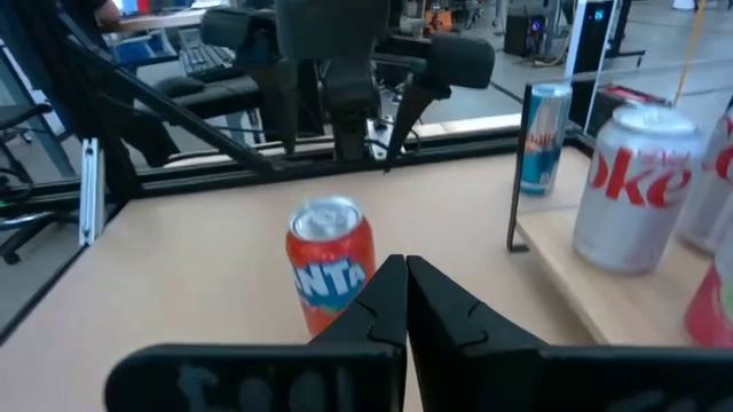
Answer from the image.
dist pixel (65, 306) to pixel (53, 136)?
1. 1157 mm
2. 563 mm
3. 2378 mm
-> 3
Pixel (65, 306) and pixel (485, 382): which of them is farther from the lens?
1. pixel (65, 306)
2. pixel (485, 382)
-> 1
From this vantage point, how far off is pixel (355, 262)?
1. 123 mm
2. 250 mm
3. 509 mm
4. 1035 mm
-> 2
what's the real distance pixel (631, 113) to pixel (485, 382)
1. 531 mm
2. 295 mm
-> 2
